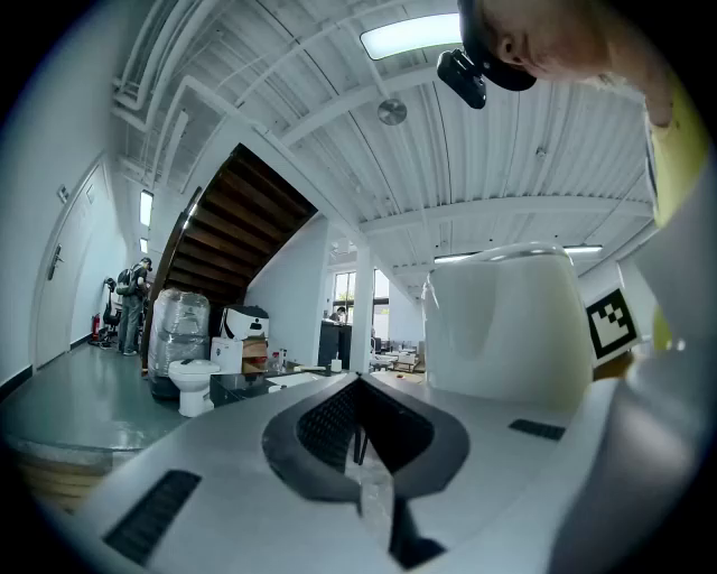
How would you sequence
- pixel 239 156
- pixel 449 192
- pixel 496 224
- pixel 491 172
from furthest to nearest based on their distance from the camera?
1. pixel 496 224
2. pixel 449 192
3. pixel 491 172
4. pixel 239 156

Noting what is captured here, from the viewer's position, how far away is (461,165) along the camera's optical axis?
1.48 m

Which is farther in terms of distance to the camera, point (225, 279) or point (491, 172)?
point (225, 279)

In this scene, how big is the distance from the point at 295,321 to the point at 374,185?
197.9cm

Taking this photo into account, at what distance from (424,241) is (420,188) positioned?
4.266ft

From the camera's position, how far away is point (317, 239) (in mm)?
2245

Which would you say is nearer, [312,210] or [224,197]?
[224,197]

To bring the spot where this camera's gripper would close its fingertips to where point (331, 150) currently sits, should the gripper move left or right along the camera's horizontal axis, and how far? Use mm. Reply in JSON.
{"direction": "left", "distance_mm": 277}

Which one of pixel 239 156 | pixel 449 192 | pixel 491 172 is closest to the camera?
pixel 239 156

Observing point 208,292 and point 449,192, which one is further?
point 208,292

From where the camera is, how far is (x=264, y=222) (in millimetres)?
2081

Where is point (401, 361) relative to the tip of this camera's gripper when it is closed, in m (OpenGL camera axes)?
(0.735, -1.162, -2.492)

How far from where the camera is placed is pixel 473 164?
4.662 feet

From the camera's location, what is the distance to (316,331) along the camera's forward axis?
1.86 m

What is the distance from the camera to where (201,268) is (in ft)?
6.62

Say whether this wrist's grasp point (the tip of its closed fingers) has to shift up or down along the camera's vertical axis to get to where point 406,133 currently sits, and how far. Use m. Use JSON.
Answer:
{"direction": "up", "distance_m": 1.520}

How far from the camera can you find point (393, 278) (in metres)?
4.30

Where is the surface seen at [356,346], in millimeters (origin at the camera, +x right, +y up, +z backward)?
(6, -911, -2513)

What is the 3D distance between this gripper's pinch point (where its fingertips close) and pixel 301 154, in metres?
2.06

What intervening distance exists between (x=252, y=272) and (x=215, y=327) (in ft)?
3.53

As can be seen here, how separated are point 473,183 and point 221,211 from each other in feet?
10.33

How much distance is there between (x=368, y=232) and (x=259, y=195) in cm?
164.6

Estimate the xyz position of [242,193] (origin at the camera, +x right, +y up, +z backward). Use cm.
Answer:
(-131.0, 108.9, -158.3)

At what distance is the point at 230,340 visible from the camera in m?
1.41

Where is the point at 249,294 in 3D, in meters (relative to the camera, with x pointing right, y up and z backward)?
(-1.931, -0.117, -2.754)

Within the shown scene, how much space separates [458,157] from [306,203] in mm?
1979

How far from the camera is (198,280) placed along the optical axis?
7.029ft
